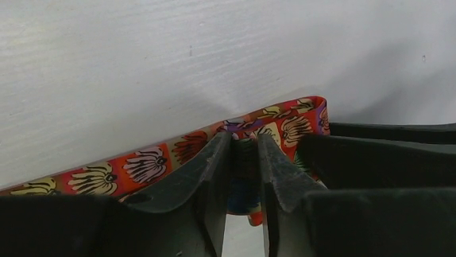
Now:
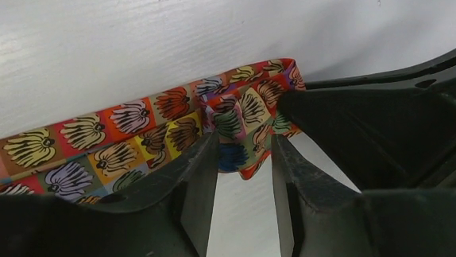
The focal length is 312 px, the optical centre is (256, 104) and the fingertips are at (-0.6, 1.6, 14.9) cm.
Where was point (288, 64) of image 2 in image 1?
[320, 102]
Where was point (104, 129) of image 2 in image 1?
[116, 179]
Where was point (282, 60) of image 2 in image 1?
[313, 99]
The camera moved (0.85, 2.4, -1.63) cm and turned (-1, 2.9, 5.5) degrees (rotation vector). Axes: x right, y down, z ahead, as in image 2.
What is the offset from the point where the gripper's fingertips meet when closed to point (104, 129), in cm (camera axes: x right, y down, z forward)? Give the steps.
Same point in image 1: (116, 179)
Lens distortion: small
With the camera's turn undone = (116, 179) rotated by (1, -2.9, -5.5) degrees = (105, 189)
Disparity in y = 189 − 129 = 60 px
Pixels from centre = 189 − 104 = 85 px
Depth = (focal length × move down − pixels from centre × move ahead) / disparity = (312 × 2.4 − 85 × (-1.63)) / 60 = (748.8 − (-138.55)) / 60 = 887.35 / 60 = 14.8 cm
Right of the camera = (x − centre x) × depth / focal length = (104 − 256) × 14.8 / 312 = -7.2 cm
Down from the camera = (y − centre y) × depth / focal length = (129 − 104) × 14.8 / 312 = 1.2 cm
From the fingertips = (right, down, depth) − fingertips = (-7.2, 1.2, 14.8) − (-0.6, 1.6, 14.9) = (-6.6, -0.4, -0.1) cm
If I closed now, would that point be between the fingertips? no
